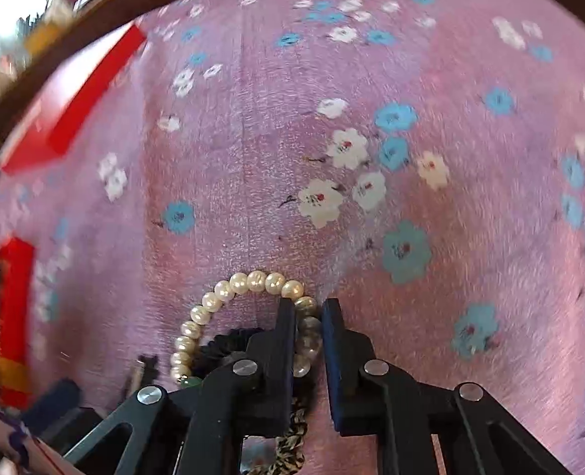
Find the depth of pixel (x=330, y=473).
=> about 100 mm
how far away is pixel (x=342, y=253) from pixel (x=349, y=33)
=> about 192 mm
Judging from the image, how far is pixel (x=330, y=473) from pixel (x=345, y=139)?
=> about 168 mm
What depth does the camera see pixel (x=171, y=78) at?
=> about 262 mm
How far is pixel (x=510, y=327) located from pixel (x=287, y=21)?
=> about 304 mm
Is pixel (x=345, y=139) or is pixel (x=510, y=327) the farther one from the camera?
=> pixel (x=345, y=139)
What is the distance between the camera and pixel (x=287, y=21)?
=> about 247 mm
